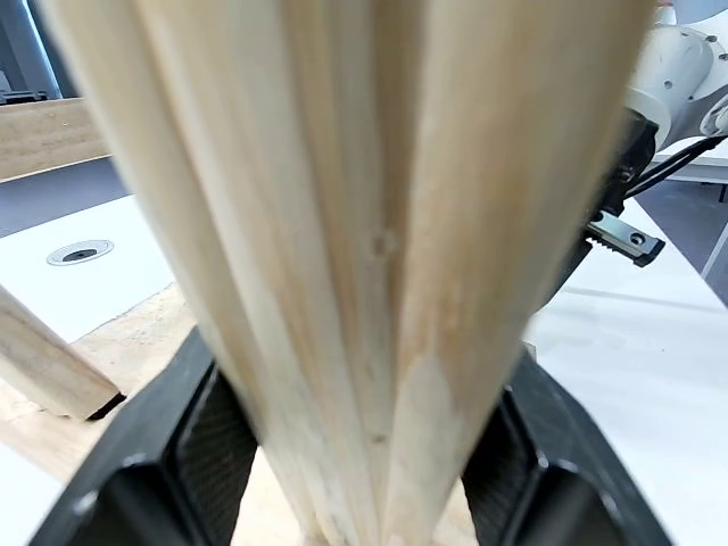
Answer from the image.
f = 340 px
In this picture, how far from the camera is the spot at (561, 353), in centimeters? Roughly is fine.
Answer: 20 centimeters
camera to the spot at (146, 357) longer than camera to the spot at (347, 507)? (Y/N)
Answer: Y
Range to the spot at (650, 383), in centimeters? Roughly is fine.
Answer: 18 centimeters
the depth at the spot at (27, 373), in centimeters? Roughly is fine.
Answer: 14 centimeters
